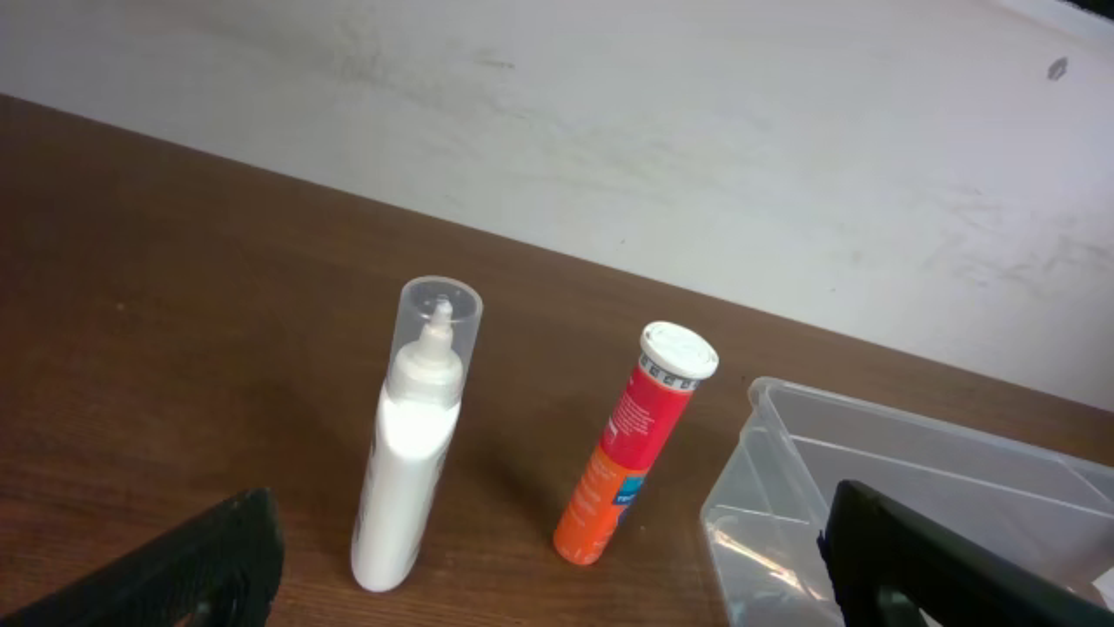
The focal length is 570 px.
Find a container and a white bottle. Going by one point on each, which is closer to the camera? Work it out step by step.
Container: at (1019, 497), depth: about 36.0 cm
White bottle: at (442, 305), depth: about 20.1 cm
Depths: 20.1 < 36.0
Closer to the camera: white bottle
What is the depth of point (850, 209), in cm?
62.5
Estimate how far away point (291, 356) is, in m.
0.359
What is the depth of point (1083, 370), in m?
0.755
